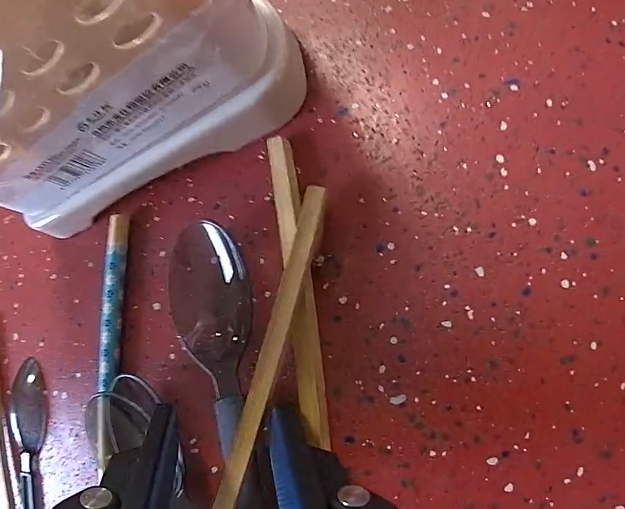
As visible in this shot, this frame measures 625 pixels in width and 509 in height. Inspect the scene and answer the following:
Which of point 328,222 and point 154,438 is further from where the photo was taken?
point 328,222

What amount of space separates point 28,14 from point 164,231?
0.352 feet

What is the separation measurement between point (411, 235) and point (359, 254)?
18mm

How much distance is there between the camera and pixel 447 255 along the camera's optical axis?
0.126m

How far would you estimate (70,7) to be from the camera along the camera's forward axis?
8.2cm

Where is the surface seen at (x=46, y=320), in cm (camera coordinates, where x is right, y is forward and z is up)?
(-13.4, 18.4, -3.2)

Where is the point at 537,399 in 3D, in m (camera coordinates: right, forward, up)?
(0.067, 0.105, -0.038)

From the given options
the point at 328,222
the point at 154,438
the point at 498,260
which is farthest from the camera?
the point at 328,222

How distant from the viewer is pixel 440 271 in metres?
0.126

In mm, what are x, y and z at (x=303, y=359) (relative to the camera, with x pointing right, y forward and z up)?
(-2, 128, -32)

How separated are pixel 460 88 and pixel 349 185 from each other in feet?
0.184

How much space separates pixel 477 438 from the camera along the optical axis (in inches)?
4.24

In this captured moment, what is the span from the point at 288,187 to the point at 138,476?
102mm

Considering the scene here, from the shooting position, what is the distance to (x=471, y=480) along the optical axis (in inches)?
4.10

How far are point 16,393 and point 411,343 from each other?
0.202 m

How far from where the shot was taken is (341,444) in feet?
0.395

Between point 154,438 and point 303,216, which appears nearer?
point 154,438

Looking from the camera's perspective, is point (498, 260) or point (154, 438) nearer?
point (154, 438)

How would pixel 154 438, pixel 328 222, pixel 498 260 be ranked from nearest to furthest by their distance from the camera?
pixel 154 438 → pixel 498 260 → pixel 328 222

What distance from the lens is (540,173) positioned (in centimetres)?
12.2

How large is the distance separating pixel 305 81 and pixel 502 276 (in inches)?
4.05

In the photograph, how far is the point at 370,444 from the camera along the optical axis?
0.387 ft

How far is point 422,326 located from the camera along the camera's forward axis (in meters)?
0.123
